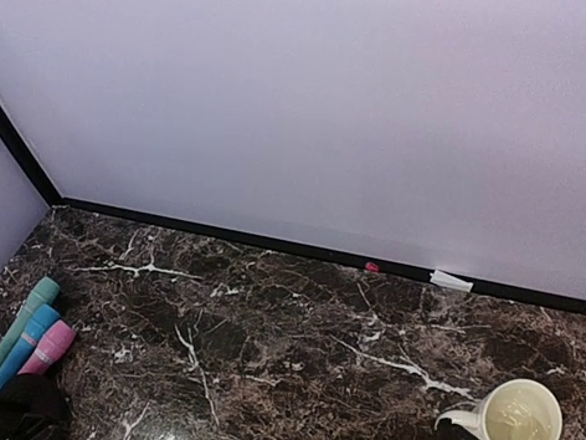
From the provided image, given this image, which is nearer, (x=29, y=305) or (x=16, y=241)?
(x=29, y=305)

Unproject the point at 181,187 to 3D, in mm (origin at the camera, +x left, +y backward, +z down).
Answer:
(183, -686, -55)

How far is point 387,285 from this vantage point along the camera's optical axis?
587 millimetres

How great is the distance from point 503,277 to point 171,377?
19.16 inches

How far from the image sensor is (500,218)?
485 millimetres

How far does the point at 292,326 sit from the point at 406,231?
202 millimetres

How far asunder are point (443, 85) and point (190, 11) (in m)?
0.28

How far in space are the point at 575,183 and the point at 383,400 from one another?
0.34 metres

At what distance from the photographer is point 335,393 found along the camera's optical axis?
0.49m

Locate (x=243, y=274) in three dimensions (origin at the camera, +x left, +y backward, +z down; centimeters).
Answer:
(7.5, -64.3, 8.2)

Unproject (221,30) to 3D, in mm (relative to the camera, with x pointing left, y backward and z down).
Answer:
(75, -434, -209)

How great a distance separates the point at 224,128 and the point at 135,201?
324mm

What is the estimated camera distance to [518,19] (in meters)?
0.31

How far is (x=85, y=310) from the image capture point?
0.64 m

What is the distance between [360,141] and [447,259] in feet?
0.73

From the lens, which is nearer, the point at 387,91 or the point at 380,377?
the point at 387,91

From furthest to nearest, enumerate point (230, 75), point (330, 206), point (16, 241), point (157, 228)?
point (16, 241) → point (157, 228) → point (330, 206) → point (230, 75)

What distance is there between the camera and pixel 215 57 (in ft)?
1.53

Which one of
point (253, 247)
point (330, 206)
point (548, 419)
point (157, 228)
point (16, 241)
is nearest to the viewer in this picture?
point (548, 419)

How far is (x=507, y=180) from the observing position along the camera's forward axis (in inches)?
17.41

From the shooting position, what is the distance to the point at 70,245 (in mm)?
752

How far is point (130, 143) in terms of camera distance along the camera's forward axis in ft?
2.12

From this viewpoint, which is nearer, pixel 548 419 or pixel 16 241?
pixel 548 419
